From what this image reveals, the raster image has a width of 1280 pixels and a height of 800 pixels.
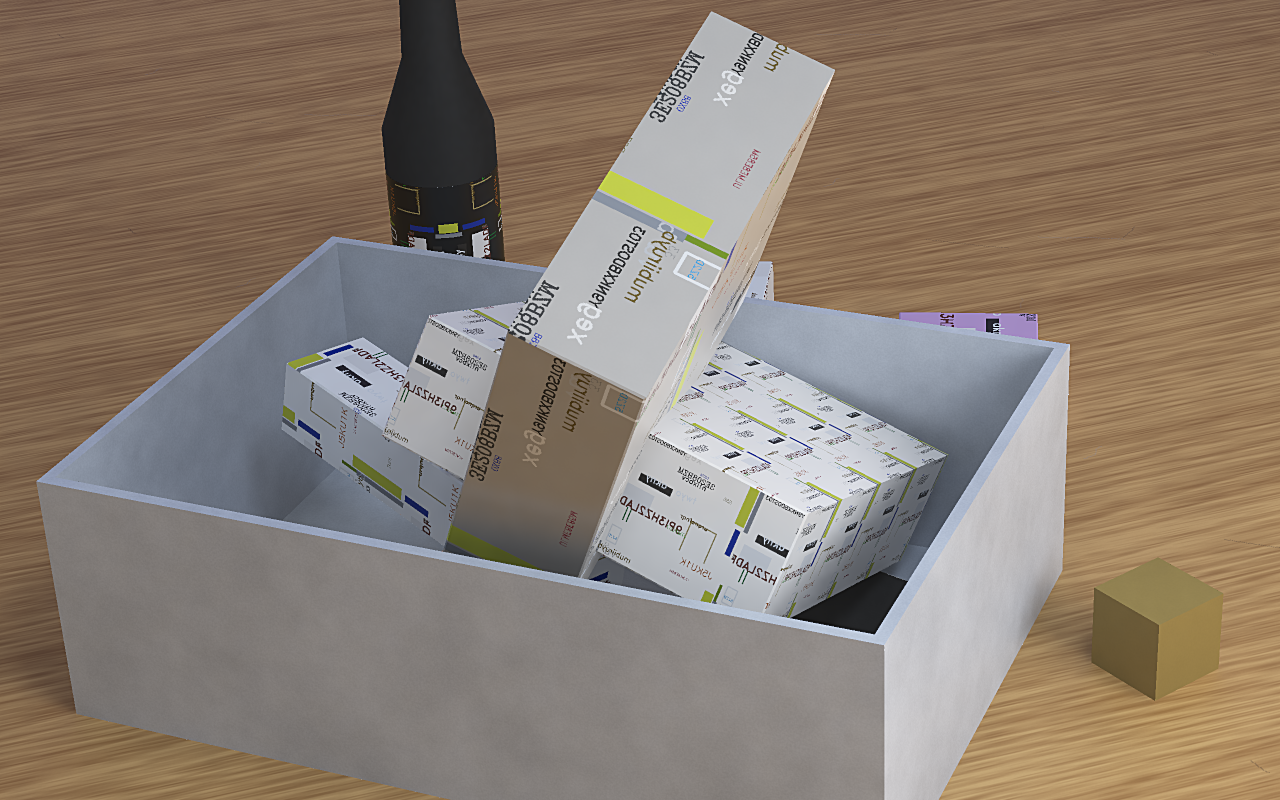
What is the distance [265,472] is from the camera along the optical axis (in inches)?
52.25

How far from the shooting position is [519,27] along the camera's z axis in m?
1.961

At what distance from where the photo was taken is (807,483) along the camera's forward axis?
3.648 feet

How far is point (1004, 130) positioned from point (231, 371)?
65.6cm

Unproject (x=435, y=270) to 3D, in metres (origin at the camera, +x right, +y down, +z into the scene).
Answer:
(-0.101, -0.064, 1.342)

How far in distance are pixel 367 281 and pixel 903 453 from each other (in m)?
0.301

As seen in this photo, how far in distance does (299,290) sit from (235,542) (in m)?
0.233

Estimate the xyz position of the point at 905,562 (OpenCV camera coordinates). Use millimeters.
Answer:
(126, 77, 1289)

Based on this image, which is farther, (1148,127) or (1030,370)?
(1148,127)

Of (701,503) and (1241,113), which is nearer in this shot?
(701,503)

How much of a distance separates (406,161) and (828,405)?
0.975 ft

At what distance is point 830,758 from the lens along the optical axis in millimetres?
1053

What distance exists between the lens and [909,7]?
196.1 cm

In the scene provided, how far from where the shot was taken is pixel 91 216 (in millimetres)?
1698

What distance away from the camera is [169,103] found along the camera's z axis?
1.860 meters

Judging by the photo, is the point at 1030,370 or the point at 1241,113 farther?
the point at 1241,113

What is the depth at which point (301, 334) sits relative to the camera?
4.395 ft
